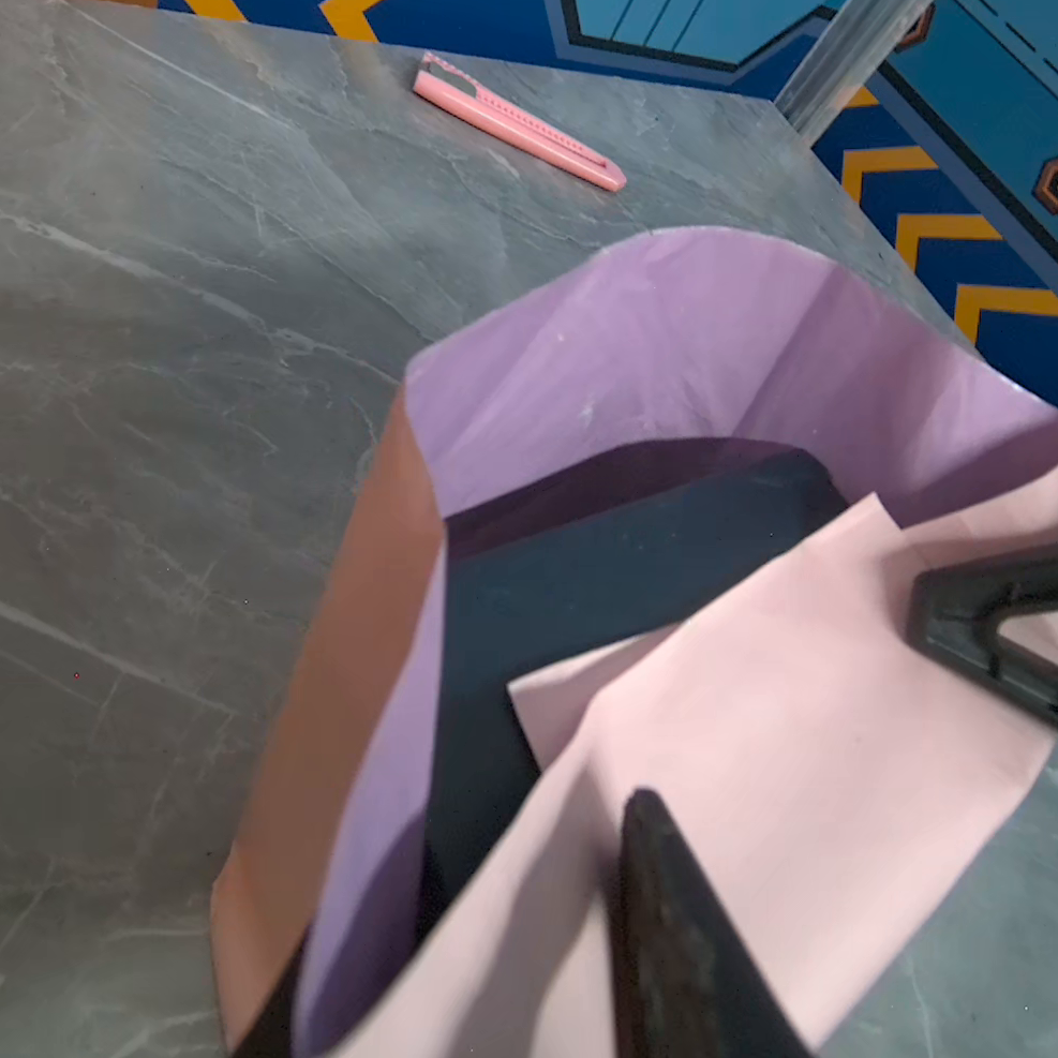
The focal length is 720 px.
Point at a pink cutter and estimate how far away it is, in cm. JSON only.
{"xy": [448, 85], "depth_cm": 41.6}
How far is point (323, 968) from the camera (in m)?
0.062
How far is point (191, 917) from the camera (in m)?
0.180
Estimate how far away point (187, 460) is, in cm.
24.3
